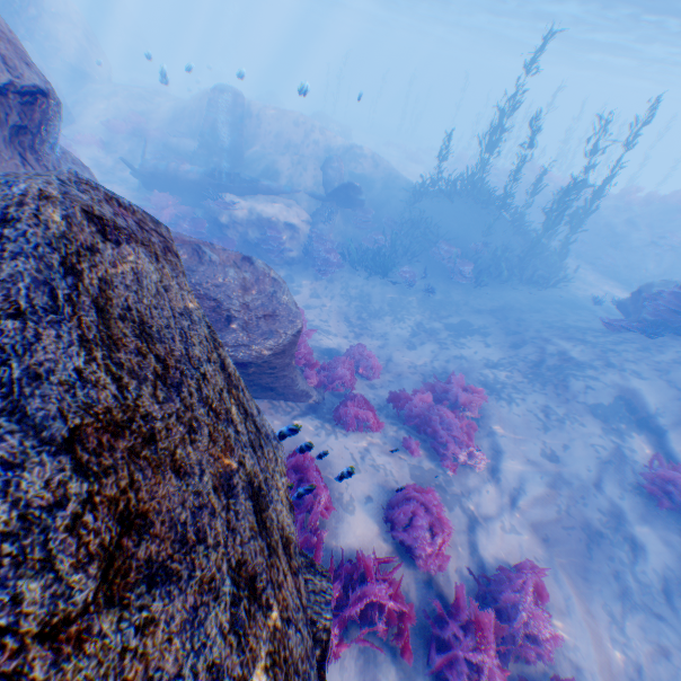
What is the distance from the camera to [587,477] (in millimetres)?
7749

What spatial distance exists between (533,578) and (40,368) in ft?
23.0

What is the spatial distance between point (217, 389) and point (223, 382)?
10 centimetres

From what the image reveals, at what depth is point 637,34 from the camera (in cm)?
2766

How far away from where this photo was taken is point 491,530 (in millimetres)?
6820

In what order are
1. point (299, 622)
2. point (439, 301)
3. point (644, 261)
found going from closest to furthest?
1. point (299, 622)
2. point (439, 301)
3. point (644, 261)

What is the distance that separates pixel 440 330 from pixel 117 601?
1305 centimetres

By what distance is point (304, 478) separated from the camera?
16.6 ft

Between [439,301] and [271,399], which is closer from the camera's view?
[271,399]

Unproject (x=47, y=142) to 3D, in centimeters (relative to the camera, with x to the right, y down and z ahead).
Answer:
(-449, -305, 552)

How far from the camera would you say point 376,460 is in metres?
6.88

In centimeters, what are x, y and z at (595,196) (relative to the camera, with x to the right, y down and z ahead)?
(1095, -617, 1538)

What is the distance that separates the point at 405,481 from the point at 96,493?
6.23 meters

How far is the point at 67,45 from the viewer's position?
24263mm

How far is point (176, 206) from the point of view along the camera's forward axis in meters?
16.2

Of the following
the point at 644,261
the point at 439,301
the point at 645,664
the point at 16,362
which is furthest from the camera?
the point at 644,261

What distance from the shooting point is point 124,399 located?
143 centimetres

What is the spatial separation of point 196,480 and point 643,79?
68.6 metres

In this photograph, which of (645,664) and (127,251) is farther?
(645,664)

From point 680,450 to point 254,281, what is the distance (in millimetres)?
10057

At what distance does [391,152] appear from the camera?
38.0m

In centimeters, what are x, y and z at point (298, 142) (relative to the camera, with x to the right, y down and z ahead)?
(-246, -1160, 2099)

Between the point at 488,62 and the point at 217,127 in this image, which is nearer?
the point at 217,127
